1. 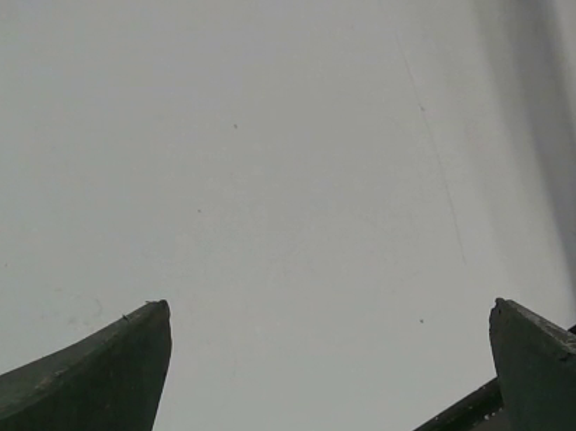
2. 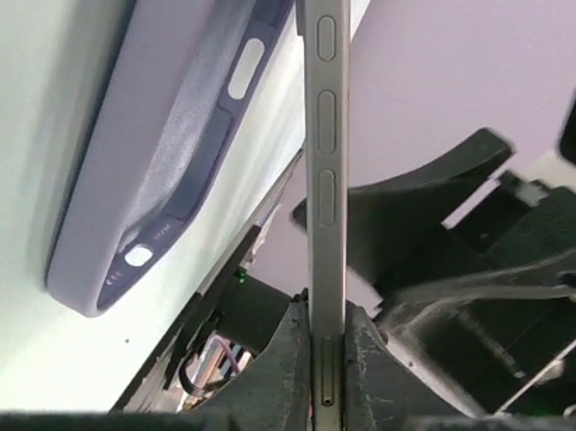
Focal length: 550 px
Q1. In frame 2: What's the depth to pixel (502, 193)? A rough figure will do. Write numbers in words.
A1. Twenty-seven centimetres.

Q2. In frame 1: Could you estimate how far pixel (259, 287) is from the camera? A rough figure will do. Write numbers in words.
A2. Thirty-four centimetres.

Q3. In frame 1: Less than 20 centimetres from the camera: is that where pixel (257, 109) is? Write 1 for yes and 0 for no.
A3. 0

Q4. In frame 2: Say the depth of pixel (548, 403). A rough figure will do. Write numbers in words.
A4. Thirty-one centimetres.

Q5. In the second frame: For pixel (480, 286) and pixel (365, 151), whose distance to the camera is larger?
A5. Pixel (365, 151).

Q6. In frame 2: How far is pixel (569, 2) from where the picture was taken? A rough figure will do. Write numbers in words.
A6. Sixty-one centimetres.

